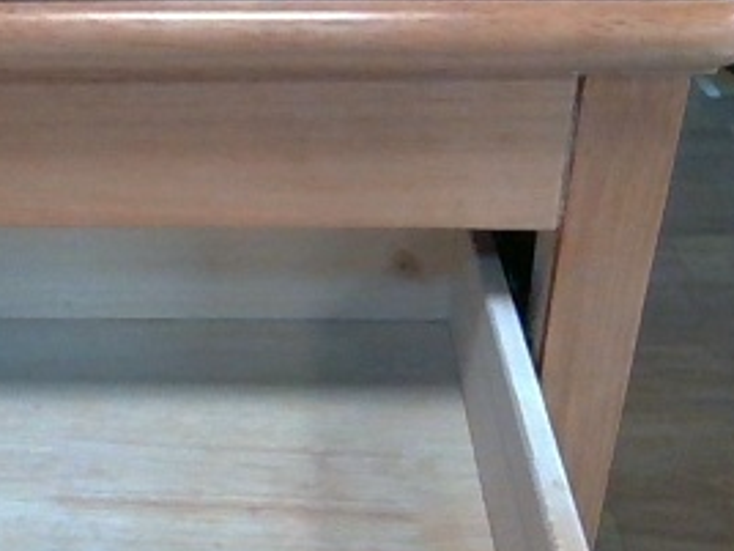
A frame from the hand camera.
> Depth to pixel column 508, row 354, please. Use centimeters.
roughly 41.1 centimeters
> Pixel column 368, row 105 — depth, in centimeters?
roughly 38.2 centimeters
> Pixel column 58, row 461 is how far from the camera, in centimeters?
roughly 45.4 centimeters
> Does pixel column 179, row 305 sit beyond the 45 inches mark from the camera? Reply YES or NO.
NO
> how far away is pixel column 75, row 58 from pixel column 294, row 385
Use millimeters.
roughly 205 millimeters
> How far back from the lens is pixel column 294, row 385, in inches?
roughly 19.9 inches
